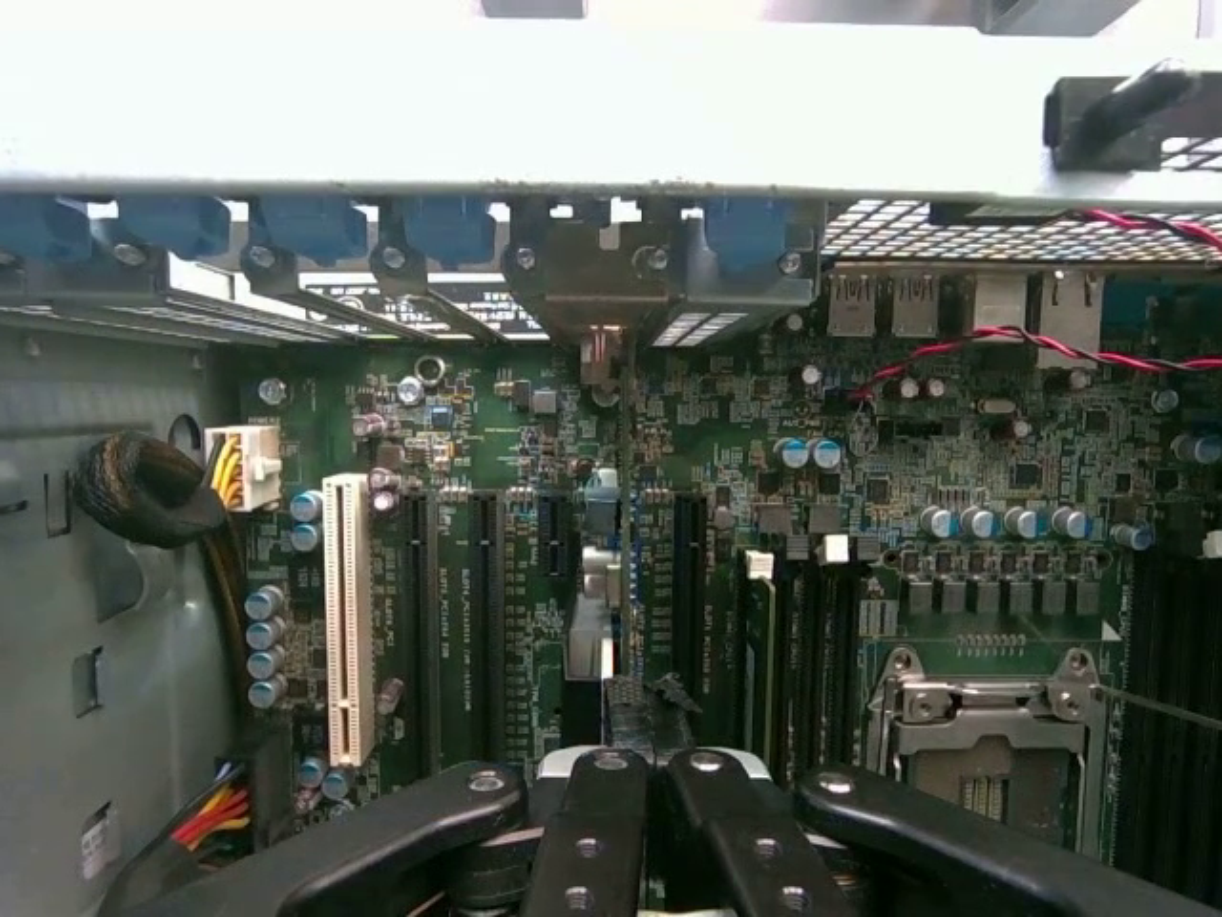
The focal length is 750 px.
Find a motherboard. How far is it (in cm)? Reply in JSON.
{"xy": [875, 574], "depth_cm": 23.1}
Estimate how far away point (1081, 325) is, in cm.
19.7
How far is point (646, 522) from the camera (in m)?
0.229
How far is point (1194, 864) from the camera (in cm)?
23.8
